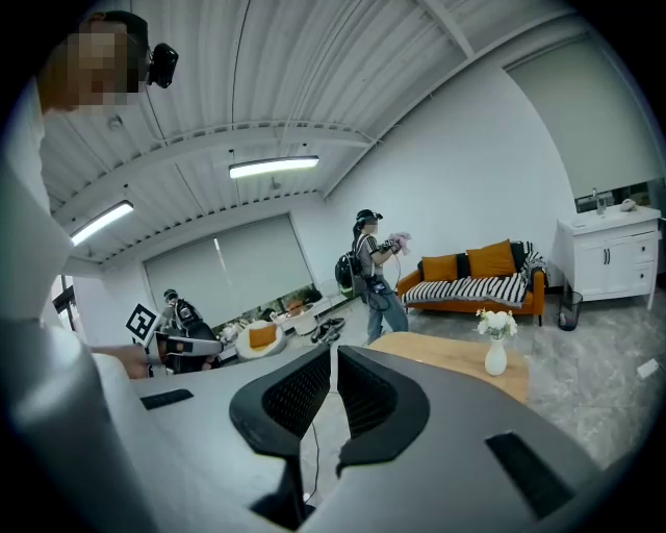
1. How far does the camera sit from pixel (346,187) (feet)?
10.3
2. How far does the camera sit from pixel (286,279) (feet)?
11.1
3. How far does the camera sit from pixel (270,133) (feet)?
4.6
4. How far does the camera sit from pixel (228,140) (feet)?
3.9
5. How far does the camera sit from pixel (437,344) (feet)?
2.7
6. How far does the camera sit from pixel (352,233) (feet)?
11.5
